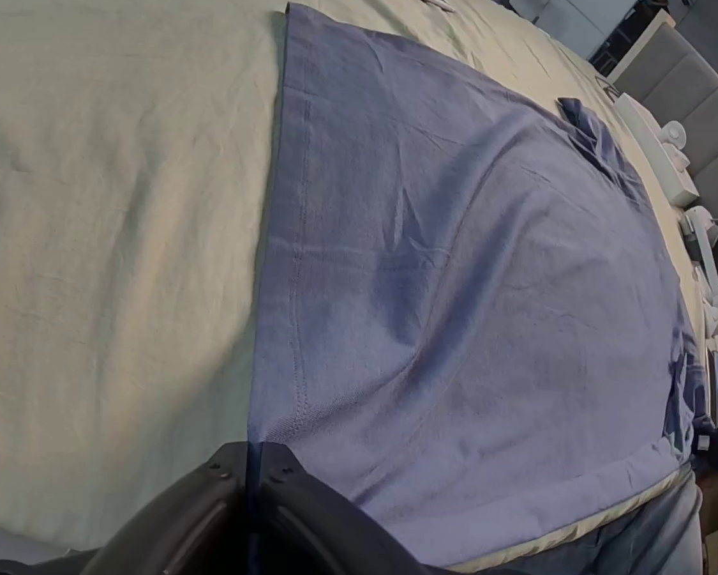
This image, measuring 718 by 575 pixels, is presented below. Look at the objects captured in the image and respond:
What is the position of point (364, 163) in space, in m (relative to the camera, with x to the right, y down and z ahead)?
(0.006, -0.085, 0.243)

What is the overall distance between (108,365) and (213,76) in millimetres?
218

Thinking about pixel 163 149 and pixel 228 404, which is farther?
pixel 163 149

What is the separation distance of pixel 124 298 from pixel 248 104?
16.3 cm

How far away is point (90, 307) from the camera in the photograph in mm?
133

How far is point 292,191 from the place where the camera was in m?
0.207

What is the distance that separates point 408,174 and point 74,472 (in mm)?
268

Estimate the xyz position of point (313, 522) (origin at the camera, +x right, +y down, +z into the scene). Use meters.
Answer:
(-0.007, 0.050, 0.067)

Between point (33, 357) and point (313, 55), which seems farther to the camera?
point (313, 55)

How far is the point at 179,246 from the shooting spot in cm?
16.5

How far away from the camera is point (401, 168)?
0.257 metres

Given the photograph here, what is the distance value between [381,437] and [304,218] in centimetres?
12.4

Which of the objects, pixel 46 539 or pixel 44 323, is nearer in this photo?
pixel 46 539

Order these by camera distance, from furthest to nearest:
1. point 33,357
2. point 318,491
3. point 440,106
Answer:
point 440,106, point 33,357, point 318,491

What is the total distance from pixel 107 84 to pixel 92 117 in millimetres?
40

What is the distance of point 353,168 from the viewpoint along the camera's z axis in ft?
0.775

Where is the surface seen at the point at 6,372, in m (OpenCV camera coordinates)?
(-0.152, 0.039, 0.103)

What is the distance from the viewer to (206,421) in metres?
0.138

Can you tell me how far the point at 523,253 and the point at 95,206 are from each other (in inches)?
11.94

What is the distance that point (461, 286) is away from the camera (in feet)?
0.771

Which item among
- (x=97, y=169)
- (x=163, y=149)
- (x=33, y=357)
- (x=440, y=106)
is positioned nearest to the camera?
(x=33, y=357)

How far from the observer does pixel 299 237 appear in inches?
7.68

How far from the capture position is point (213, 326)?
0.157 metres
